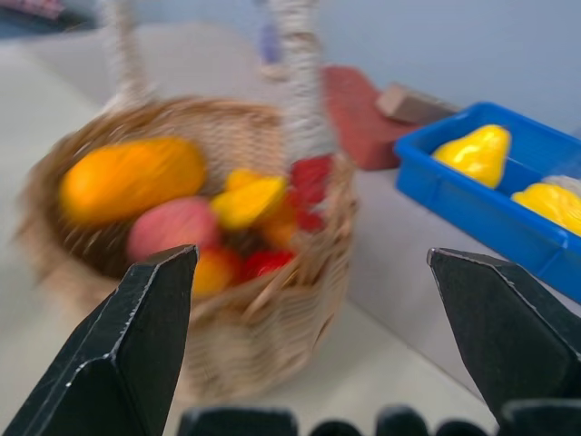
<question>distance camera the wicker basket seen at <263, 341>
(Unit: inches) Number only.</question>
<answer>6.4</answer>
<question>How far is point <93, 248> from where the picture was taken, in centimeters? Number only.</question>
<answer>22.3</answer>
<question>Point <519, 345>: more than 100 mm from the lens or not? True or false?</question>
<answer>False</answer>
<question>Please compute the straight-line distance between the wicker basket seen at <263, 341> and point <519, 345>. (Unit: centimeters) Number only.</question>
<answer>11.3</answer>
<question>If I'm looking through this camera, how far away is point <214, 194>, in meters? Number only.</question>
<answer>0.328</answer>
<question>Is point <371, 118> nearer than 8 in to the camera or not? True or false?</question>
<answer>False</answer>
